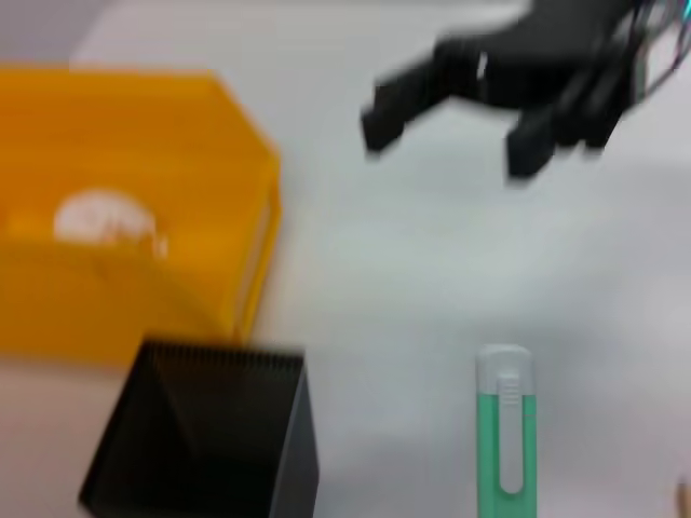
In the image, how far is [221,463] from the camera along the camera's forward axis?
1.100ft

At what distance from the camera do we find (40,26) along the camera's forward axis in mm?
639

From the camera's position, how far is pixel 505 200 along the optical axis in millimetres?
466

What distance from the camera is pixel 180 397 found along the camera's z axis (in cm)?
29.5

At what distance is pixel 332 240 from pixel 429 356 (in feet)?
0.37

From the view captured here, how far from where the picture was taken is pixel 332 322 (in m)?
0.41

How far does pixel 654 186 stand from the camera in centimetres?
46.7

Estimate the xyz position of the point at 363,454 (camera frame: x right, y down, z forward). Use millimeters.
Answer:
(13, 102, 350)

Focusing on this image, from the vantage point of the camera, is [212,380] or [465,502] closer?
[212,380]

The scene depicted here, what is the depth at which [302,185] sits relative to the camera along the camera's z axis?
19.19 inches

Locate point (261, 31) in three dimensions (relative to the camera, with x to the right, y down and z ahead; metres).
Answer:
(-0.072, -0.216, 0.620)

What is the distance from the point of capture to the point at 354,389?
0.38m

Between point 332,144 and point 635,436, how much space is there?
11.64 inches

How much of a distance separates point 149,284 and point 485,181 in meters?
0.27

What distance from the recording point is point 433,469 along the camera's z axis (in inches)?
13.48

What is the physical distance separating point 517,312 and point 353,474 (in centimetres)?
14.3

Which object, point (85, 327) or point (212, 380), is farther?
point (85, 327)

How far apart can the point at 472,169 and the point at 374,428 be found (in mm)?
220

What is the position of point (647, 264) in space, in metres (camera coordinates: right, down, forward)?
(0.197, 0.002, 0.423)

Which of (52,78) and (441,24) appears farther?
(441,24)

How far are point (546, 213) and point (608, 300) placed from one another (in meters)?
0.08

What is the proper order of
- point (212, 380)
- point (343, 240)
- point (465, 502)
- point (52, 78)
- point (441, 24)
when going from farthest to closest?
1. point (441, 24)
2. point (343, 240)
3. point (52, 78)
4. point (465, 502)
5. point (212, 380)

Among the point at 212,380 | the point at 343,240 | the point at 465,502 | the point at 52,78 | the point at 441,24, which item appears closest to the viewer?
the point at 212,380
